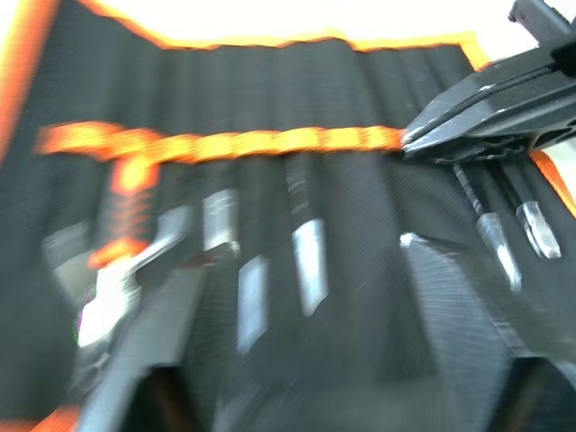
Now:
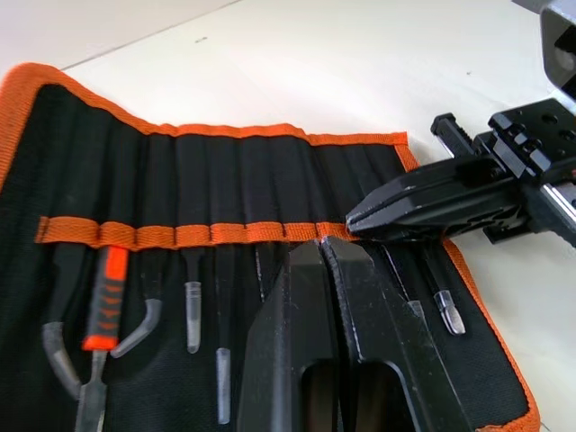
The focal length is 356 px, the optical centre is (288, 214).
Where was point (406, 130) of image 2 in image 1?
[474, 28]
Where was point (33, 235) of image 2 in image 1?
[42, 141]
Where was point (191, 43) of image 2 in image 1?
out of view
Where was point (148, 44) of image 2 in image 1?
out of view
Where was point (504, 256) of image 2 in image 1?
out of view
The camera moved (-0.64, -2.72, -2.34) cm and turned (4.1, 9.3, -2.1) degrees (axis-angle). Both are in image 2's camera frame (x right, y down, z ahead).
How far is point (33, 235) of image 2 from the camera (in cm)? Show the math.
In image 1: (42, 141)
Lens distortion: small
With the camera's turn undone = (42, 141) rotated by (-4.1, -9.3, 2.1) degrees = (-48, 148)
Disparity in y = 148 - 235 = -87 px
Pixels from centre = 148 - 214 = -66 px
Depth = (focal length × move down - pixels from centre × move ahead) / disparity = (356 × (-2.72) - (-66) × (-2.34)) / (-87) = (-968.32 - 154.44) / (-87) = -1122.76 / (-87) = 12.9 cm
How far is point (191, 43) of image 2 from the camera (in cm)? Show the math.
In image 1: out of view, so can't triangulate
Estimated depth ≈ 23.7 cm
